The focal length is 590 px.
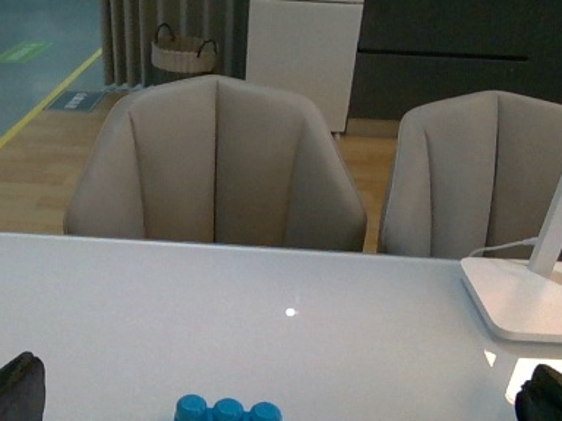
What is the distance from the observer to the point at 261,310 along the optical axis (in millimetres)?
725

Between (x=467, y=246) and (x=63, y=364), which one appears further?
(x=467, y=246)

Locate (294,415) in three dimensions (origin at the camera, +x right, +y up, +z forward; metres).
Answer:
(0.014, -0.201, 0.562)

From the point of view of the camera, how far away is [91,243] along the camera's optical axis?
33.02 inches

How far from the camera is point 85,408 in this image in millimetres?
544

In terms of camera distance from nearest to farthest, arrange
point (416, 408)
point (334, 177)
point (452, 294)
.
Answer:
point (416, 408), point (452, 294), point (334, 177)

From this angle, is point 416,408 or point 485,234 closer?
point 416,408

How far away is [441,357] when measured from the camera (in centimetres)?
67.4

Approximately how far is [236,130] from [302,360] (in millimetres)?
435

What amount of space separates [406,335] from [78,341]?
0.386 metres

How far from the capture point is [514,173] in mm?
990

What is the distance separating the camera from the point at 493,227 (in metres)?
0.994

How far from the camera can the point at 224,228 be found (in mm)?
983

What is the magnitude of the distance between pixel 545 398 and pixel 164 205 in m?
0.895

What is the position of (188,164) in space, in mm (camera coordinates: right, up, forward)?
(-152, 74, 951)

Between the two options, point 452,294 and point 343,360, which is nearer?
point 343,360

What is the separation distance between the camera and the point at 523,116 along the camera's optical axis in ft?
3.262

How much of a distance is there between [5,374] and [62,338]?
0.608 m

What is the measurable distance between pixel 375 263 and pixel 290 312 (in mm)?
180

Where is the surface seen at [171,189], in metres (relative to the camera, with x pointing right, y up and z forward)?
(-0.180, 0.034, 0.953)

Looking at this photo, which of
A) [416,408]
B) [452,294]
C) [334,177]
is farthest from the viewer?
[334,177]

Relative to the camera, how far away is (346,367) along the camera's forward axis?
2.098ft

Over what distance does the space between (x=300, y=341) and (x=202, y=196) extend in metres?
0.371
